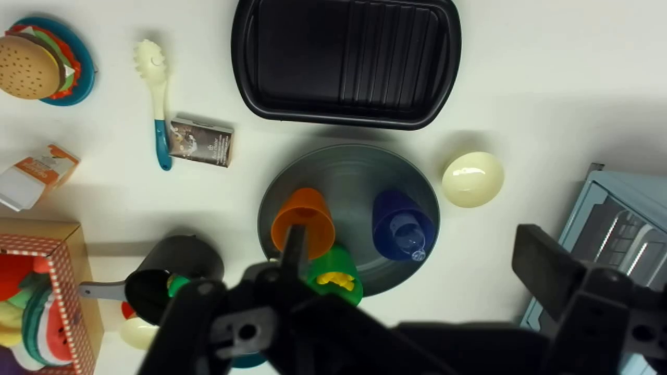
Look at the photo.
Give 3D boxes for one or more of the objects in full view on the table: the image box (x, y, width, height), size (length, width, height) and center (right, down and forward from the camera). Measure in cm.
- cream bowl: [442, 152, 62, 56]; [7.7, 7.4, 2.9]; [18.5, -1.5, 51.6] cm

